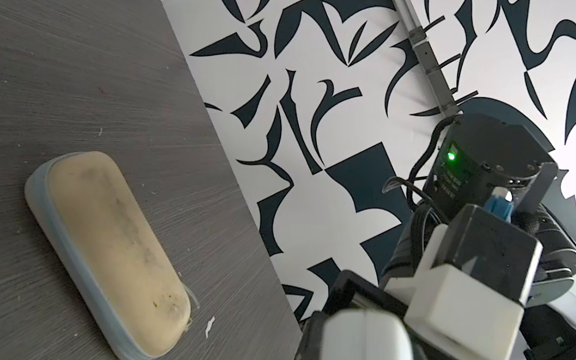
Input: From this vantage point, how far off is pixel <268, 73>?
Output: The camera is 82.6cm from pixel <268, 73>.
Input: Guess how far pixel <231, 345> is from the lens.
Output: That's 53.8cm.
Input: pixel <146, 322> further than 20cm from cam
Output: Yes.
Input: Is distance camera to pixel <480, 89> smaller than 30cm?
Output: No.
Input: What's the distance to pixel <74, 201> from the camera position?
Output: Maybe 34.2cm.
